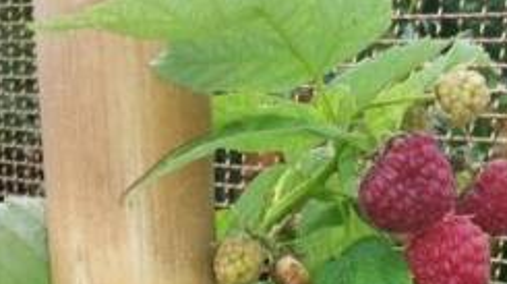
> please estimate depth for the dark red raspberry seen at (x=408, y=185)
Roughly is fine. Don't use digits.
Thirty-seven centimetres.
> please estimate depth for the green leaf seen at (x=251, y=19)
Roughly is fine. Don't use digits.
Thirty-six centimetres.
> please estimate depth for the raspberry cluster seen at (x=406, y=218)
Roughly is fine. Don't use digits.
Thirty-seven centimetres.
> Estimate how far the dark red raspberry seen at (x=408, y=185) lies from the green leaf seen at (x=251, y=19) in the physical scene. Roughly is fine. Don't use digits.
Five centimetres.
